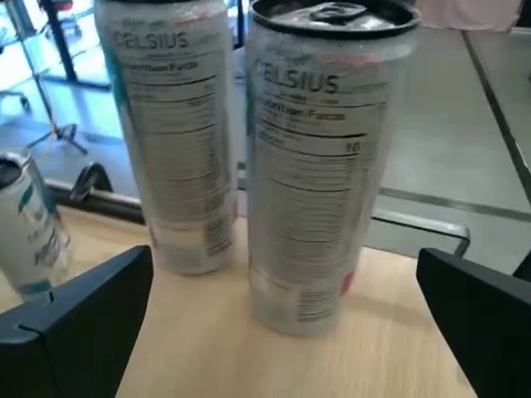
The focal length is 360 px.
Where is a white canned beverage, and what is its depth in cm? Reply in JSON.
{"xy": [166, 38], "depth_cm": 13.6}
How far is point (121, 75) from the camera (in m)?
0.148
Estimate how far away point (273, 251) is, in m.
0.163
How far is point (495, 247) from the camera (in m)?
1.644
